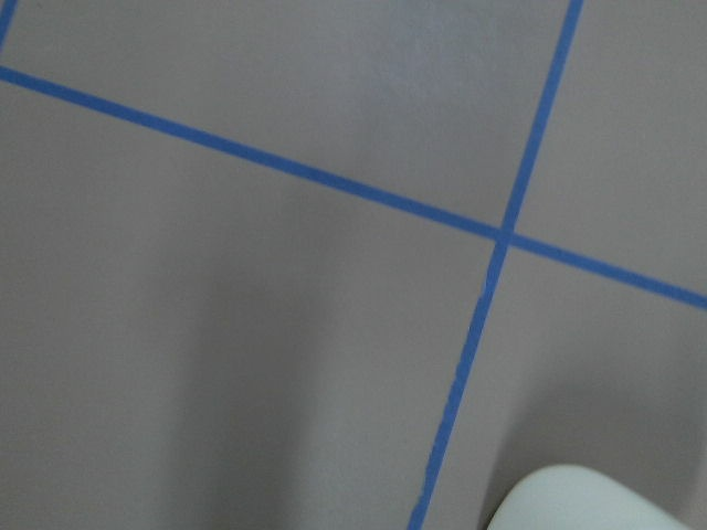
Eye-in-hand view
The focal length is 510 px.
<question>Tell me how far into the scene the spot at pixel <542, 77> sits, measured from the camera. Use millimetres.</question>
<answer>383</answer>
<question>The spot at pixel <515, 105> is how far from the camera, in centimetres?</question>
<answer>38.2</answer>
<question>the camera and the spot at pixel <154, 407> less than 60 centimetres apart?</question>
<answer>Yes.</answer>
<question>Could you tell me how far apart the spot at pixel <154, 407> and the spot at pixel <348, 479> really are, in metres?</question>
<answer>0.150</answer>
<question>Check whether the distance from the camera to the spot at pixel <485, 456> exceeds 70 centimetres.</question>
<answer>No.</answer>
